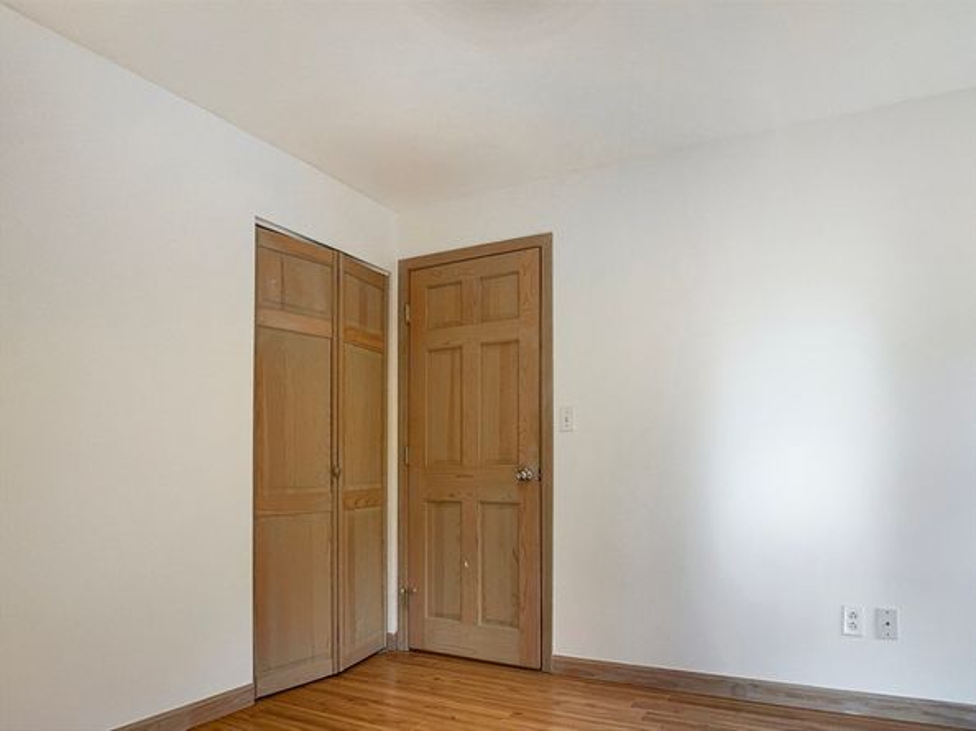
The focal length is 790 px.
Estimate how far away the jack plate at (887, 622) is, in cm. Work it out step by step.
Edge pixels: (886, 607), (886, 640)
Physical span: about 12.9 cm
Span in pixels = 640 - 607 = 33 px
Depth = focal length * physical span / span in pixels = 790 * 12.9 / 33 = 308.8 cm
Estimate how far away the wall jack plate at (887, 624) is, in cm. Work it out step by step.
Edge pixels: (886, 607), (886, 640)
Physical span: about 12.9 cm
Span in pixels = 640 - 607 = 33 px
Depth = focal length * physical span / span in pixels = 790 * 12.9 / 33 = 308.8 cm
